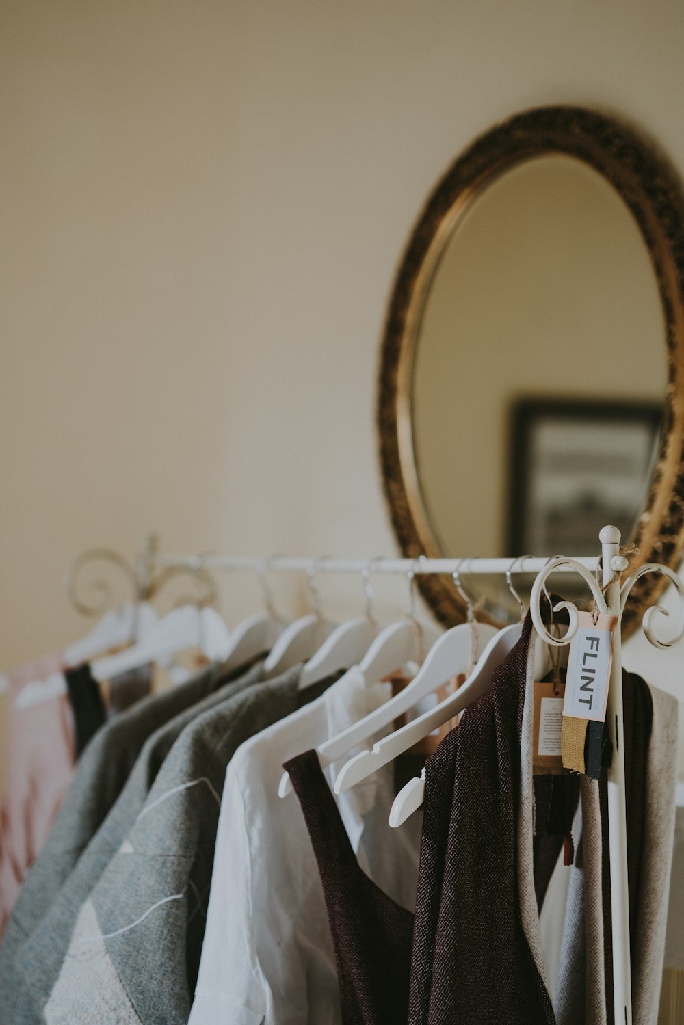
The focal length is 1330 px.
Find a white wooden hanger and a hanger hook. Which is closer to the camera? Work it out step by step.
White wooden hanger: pixel (464, 693), depth ~ 123.0 cm
Hanger hook: pixel (412, 604), depth ~ 143.6 cm
Compare the depths: 123.0 < 143.6
Closer to the camera: white wooden hanger
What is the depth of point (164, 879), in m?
1.28
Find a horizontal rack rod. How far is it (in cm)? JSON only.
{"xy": [363, 565], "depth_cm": 147.9}
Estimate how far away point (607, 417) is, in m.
1.47
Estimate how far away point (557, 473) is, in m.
1.52
